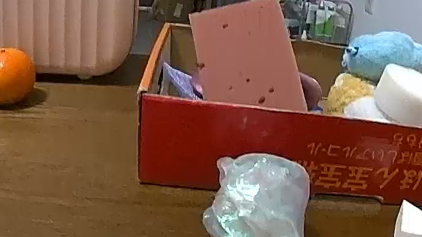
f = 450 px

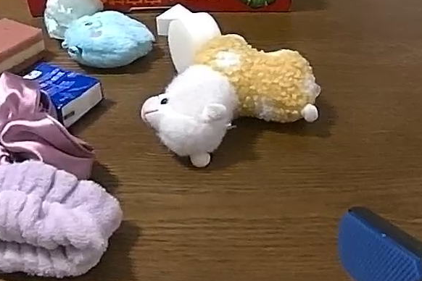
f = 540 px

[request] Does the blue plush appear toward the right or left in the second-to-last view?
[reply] right
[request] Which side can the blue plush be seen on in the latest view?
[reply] left
